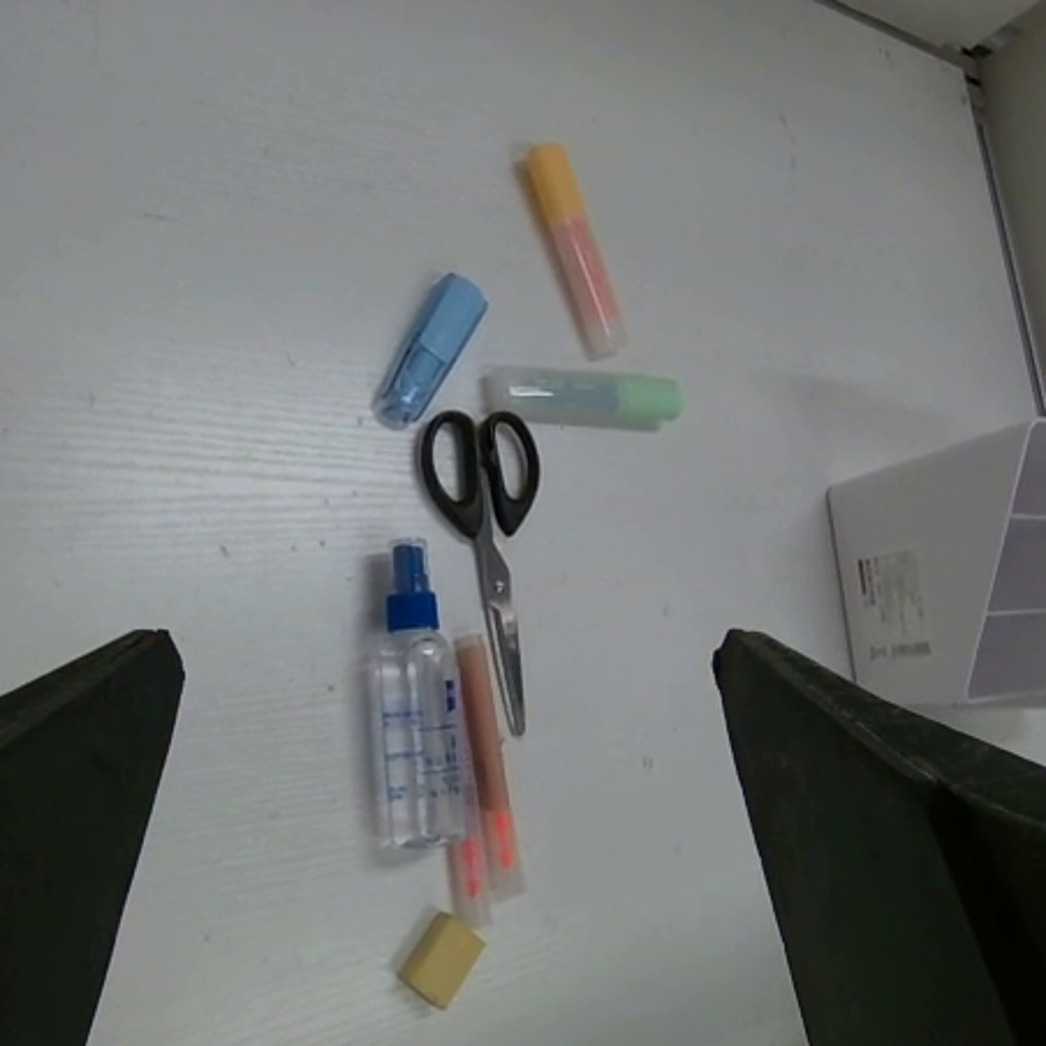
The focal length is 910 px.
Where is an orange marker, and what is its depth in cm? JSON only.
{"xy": [505, 866], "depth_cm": 41.2}
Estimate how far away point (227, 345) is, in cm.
39.1
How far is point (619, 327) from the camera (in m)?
0.501
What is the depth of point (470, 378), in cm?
45.5
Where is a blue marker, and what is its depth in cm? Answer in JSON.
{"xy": [454, 311], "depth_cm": 44.0}
